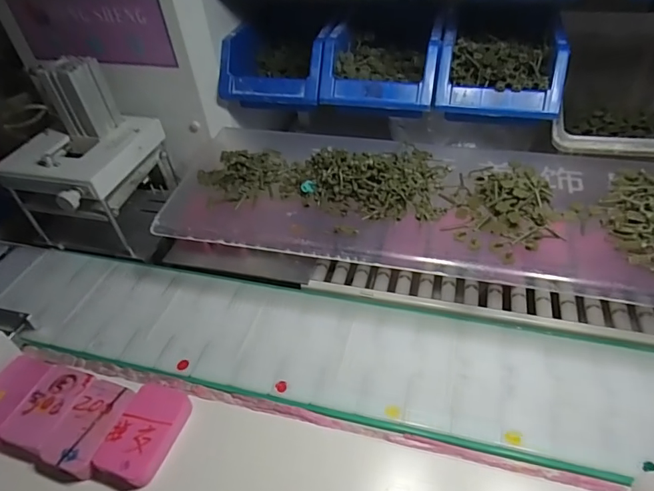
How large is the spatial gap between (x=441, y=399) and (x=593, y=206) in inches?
8.26

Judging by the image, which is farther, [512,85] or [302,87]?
[302,87]

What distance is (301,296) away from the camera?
46.4 centimetres

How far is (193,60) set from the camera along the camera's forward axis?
0.508 m

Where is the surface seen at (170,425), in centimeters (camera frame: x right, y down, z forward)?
(-12.6, 14.5, 37.0)

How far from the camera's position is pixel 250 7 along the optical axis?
0.549 meters

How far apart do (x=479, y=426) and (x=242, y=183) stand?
0.302 meters

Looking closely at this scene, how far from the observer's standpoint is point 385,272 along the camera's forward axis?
490 millimetres

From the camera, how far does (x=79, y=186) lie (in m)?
0.467

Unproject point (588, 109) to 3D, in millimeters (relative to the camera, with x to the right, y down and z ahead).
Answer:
(344, -179, 576)

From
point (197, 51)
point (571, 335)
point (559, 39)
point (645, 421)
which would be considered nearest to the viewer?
point (645, 421)

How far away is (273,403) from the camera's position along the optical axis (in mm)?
389

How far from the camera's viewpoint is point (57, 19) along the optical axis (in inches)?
20.44

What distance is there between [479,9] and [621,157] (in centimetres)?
25.3

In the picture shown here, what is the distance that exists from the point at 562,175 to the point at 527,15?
0.734 feet

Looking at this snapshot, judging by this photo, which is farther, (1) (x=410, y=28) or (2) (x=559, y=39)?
(1) (x=410, y=28)

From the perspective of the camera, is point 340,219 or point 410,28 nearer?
point 340,219

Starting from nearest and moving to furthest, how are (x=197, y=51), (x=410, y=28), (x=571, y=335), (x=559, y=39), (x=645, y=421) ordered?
(x=645, y=421), (x=571, y=335), (x=559, y=39), (x=197, y=51), (x=410, y=28)

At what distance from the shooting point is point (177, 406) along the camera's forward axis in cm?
38.2

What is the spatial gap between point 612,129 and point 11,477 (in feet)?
2.337

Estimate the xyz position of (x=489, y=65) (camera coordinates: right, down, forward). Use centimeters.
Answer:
(17.3, -19.2, 47.0)

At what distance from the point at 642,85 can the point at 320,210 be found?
1.518ft

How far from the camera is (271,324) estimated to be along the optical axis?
1.441ft
